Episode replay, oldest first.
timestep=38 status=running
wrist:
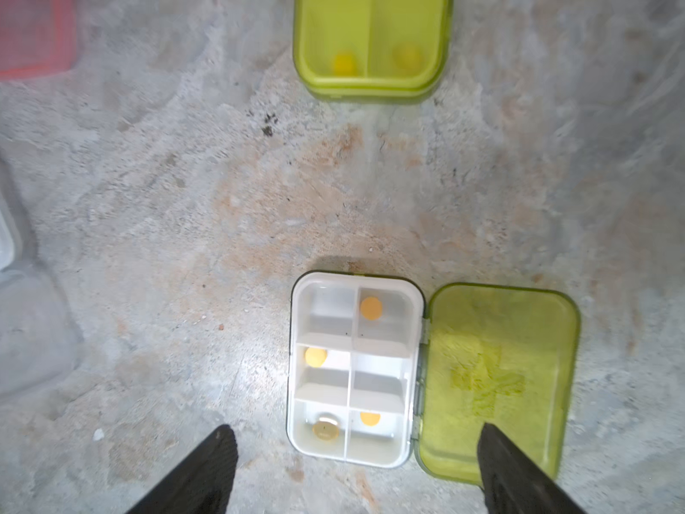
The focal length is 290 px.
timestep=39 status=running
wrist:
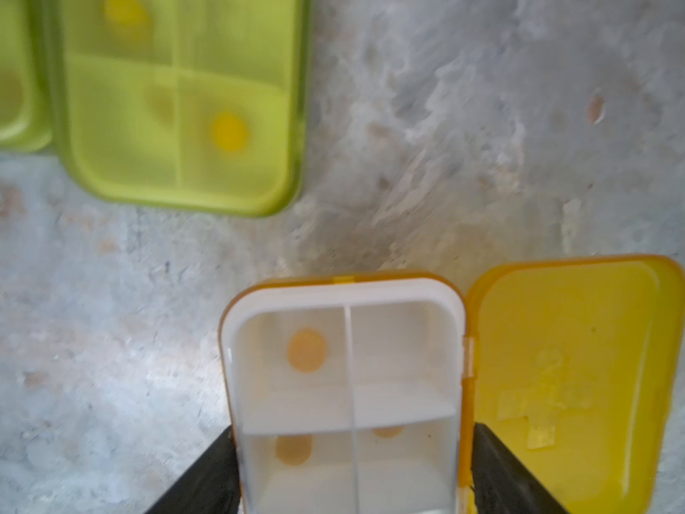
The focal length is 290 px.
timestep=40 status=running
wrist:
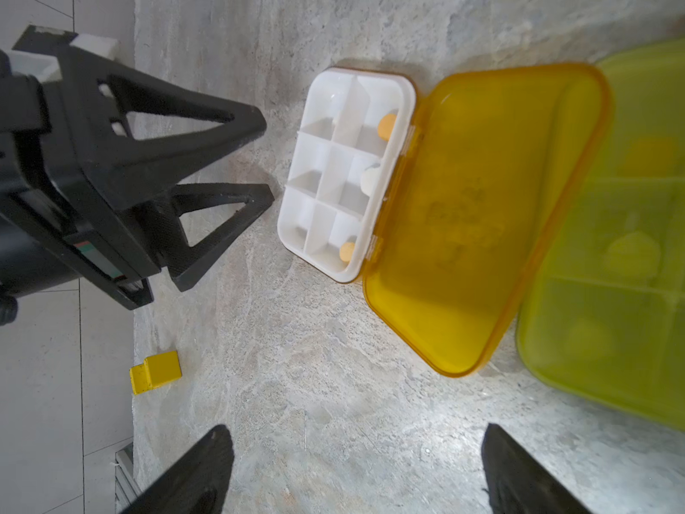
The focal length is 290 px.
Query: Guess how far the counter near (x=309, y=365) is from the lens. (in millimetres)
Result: 196
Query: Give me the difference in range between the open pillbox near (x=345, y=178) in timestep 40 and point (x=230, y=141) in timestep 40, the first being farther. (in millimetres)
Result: 36
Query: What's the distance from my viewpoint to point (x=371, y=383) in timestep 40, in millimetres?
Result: 165
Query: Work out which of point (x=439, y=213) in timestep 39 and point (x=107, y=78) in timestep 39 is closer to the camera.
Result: point (x=107, y=78) in timestep 39
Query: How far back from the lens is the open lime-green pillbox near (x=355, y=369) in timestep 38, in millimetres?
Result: 163
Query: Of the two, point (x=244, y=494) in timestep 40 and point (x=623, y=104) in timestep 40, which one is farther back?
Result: point (x=244, y=494) in timestep 40
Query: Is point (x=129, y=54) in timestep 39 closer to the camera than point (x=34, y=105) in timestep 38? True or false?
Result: True.
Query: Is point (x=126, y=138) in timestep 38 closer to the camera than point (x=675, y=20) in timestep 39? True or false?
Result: False.
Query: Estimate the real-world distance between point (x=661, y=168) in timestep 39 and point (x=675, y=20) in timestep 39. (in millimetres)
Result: 52
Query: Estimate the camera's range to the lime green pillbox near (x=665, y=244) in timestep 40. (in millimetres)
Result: 77
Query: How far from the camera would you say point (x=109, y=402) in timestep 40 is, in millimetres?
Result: 466
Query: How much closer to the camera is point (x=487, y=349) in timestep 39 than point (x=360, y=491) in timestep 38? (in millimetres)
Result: 47
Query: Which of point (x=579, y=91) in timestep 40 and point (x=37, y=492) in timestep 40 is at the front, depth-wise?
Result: point (x=579, y=91) in timestep 40
